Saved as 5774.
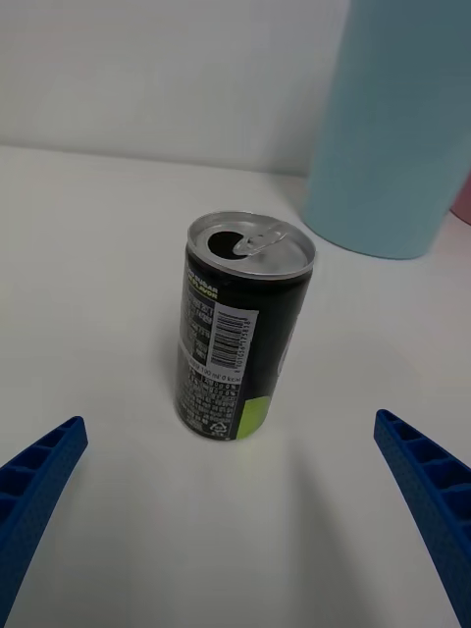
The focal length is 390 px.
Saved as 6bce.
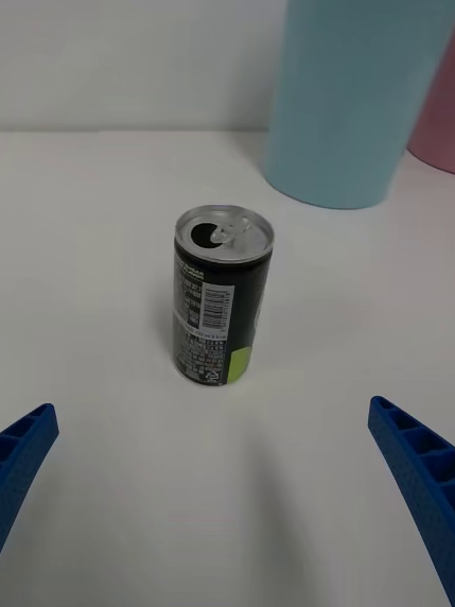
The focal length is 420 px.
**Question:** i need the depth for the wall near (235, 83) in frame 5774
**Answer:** 46.7 centimeters

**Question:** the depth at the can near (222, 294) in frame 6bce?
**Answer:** 21.4 centimeters

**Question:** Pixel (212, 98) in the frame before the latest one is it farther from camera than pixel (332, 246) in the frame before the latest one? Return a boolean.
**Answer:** true

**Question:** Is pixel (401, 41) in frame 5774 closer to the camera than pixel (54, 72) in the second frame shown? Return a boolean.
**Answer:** true

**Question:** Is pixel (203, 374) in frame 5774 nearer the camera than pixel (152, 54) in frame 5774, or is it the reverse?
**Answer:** pixel (203, 374) in frame 5774

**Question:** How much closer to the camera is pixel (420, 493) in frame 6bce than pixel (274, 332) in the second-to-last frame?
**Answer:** 4.7 centimeters

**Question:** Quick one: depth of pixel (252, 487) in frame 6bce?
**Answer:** 22.6 centimeters

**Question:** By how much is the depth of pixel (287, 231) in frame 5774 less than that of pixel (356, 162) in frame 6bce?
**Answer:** 24.7 centimeters

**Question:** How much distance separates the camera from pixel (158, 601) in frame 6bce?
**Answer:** 18.5 centimeters

